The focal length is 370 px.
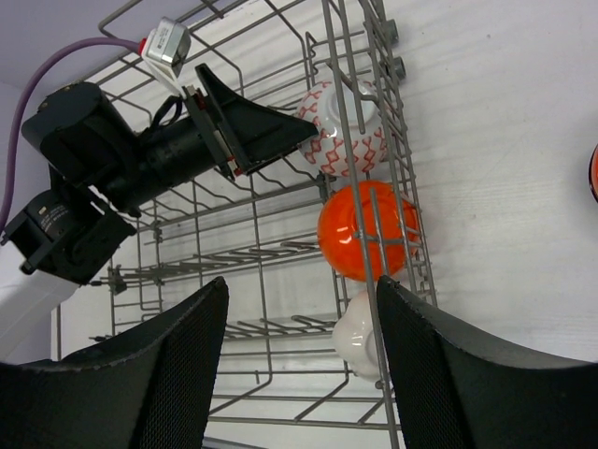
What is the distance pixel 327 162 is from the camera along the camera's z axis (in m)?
0.393

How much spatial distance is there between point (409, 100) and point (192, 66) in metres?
0.385

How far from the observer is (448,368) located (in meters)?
0.076

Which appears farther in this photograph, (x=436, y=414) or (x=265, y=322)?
(x=265, y=322)

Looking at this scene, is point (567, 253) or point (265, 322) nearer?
point (567, 253)

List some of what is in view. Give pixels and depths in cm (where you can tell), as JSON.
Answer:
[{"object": "plain white bowl", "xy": [355, 338], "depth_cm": 36.4}, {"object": "glossy orange bowl", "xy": [370, 227]}]

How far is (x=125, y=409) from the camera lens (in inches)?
2.54

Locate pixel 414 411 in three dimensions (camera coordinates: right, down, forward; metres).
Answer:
(0.030, 0.050, 0.101)

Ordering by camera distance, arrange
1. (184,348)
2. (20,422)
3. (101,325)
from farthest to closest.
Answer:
(101,325), (184,348), (20,422)

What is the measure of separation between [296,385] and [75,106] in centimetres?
41.2

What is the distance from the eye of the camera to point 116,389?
6.2 cm

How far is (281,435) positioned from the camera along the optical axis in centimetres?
50.6

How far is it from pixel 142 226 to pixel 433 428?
2.175 ft

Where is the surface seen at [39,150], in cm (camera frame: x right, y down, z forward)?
(-21.2, -6.4, 28.9)

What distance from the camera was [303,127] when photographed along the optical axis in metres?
0.342

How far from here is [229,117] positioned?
33.0cm

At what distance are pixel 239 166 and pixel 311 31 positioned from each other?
305 mm

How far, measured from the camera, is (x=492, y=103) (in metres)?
0.415
